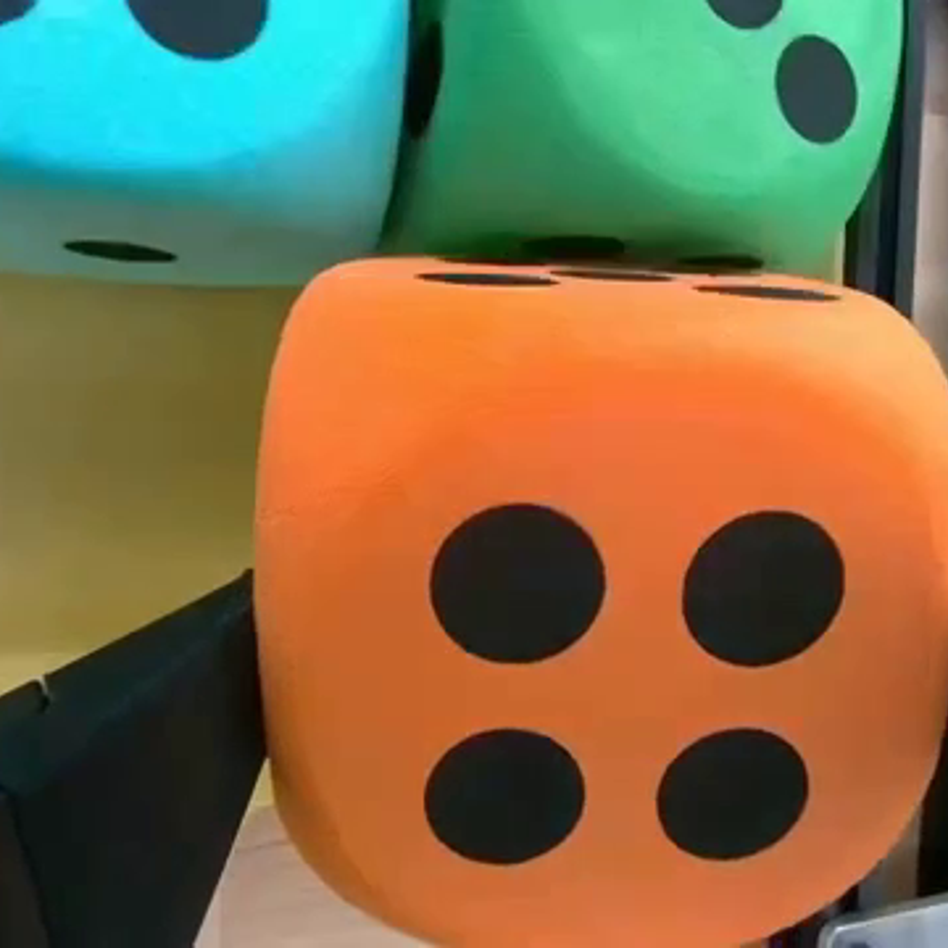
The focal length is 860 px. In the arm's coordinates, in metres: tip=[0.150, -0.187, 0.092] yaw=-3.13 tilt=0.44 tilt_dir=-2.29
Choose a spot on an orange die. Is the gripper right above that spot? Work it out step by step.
Orange die: at (604, 593)
Going straight down, the gripper lands at: (629, 616)
Gap right in the image ≈ -0.009 m
Gap up in the image ≈ 0.006 m
Image right, in the arm's axes = (cos(yaw), sin(yaw)) = (cos(-3.13), sin(-3.13)) = (-1.000, -0.012)
Image up, in the arm's axes = (-sin(yaw), cos(yaw)) = (0.012, -1.000)
Move = gap right × image right + gap up × image up = -0.009 × (-1.000, -0.012) + 0.006 × (0.012, -1.000) = (0.009, -0.006) m
New position = tip + move = (0.150, -0.187) + (0.009, -0.006) = (0.159, -0.193) m
Length of the move = √(0.009² + (-0.006)²) = 0.011 m
Lined up (within 0.02 m)? 0.011 < 0.02, so yes
